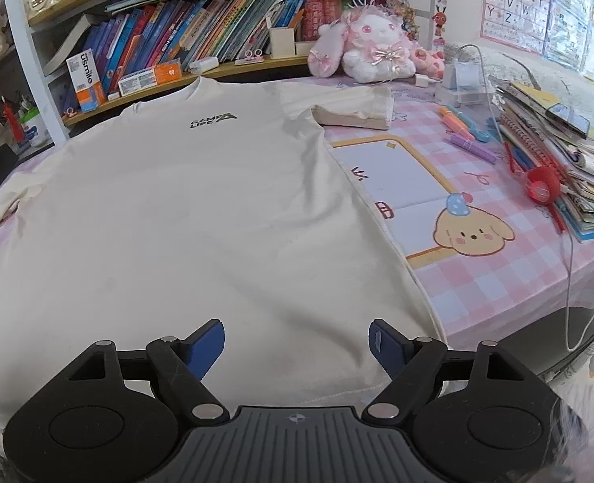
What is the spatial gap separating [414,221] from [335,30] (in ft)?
1.574

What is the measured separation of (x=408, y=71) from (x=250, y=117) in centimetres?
36.4

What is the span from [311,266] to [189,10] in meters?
0.631

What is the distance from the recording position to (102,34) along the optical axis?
1.476 feet

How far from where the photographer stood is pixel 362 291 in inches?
8.73

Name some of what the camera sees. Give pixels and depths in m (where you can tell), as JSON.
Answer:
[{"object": "pink plush toy", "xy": [377, 54], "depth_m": 0.503}, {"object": "small dark logo", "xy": [212, 120], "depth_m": 0.445}, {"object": "white cable", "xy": [569, 273]}]

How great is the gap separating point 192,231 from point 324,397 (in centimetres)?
19.1

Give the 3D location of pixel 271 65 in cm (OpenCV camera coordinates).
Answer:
(-5.5, -38.6, 57.3)

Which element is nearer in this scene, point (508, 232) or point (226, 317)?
point (226, 317)

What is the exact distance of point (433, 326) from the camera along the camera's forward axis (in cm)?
19.5

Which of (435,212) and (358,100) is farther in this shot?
(358,100)

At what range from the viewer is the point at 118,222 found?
0.294 meters

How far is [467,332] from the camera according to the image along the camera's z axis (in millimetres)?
200

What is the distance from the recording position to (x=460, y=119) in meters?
0.426

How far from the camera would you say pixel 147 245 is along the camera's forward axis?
26.7cm

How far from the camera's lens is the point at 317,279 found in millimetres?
232

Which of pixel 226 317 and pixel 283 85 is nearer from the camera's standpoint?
pixel 226 317

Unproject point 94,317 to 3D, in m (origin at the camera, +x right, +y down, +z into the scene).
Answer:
(-0.178, 0.065, 0.213)
